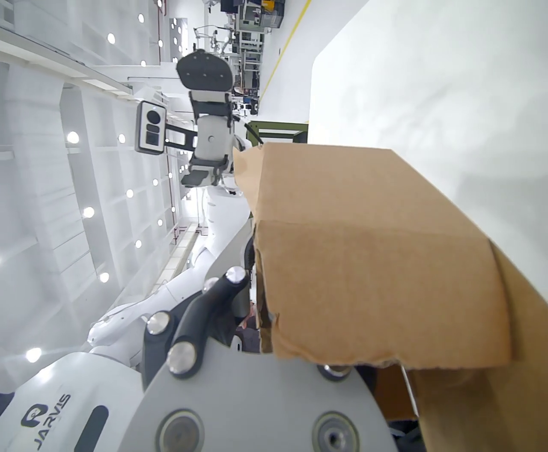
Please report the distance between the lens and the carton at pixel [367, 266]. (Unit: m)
0.06
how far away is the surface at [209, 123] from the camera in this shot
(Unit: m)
0.25
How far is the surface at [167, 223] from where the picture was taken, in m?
7.04
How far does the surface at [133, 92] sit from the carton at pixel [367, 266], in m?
7.46
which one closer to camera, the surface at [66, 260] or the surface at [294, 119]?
surface at [294, 119]
